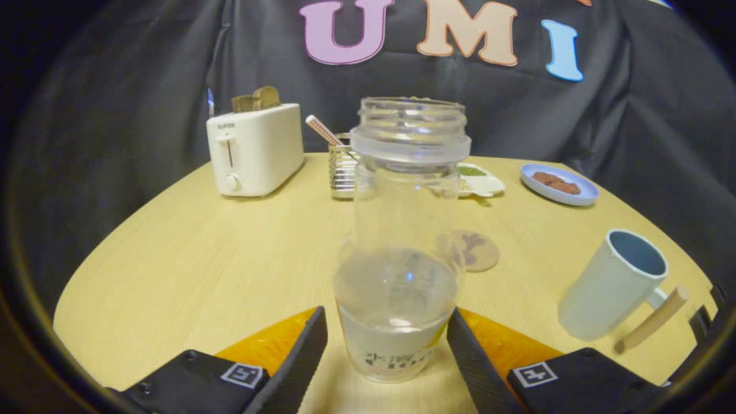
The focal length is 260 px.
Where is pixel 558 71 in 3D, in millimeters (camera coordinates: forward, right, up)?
(557, 611, 532)

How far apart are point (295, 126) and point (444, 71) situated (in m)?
0.483

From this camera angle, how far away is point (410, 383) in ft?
0.459

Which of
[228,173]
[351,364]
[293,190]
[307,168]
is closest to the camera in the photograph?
[351,364]

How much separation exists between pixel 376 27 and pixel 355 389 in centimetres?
87.4

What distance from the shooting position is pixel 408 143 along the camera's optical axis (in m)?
0.070

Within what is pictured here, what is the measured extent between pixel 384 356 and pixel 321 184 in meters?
0.373

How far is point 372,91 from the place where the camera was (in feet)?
2.236

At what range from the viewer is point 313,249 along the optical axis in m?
0.285

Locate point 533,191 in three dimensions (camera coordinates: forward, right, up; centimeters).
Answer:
(42.2, 31.9, 3.6)

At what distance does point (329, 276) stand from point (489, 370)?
0.195 meters

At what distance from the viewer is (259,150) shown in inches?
13.86

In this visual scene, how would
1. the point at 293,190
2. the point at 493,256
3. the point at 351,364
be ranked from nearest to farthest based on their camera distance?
the point at 351,364 → the point at 493,256 → the point at 293,190

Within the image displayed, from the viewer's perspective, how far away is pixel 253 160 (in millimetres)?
354

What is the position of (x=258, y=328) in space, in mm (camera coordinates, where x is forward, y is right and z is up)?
(184, -98, -118)

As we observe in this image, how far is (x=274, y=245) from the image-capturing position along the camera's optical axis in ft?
0.957

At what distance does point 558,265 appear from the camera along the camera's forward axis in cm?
23.8

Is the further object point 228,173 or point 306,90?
point 306,90

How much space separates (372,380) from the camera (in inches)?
5.57

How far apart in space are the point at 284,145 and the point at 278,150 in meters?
0.023

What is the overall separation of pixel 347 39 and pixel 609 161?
3.420 feet

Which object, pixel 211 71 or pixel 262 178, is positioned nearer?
pixel 262 178

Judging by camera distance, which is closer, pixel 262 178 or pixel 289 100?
pixel 262 178
